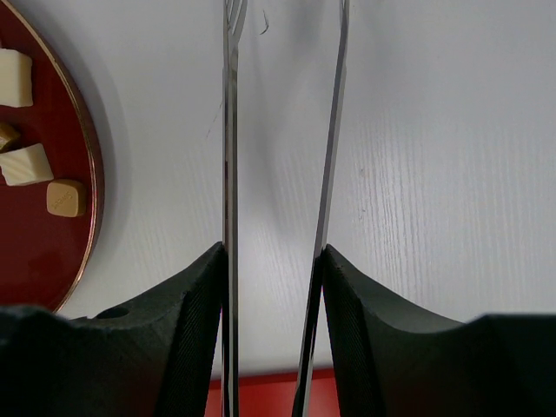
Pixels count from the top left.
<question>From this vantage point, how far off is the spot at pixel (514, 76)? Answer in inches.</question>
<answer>About 8.9 in.</answer>
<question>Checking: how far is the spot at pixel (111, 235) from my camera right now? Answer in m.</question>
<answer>About 0.263 m.</answer>
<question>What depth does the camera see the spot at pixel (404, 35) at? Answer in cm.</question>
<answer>About 22.3 cm.</answer>
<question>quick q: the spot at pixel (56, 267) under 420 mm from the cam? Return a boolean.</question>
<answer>True</answer>
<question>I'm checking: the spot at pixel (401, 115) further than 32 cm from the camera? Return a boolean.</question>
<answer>False</answer>
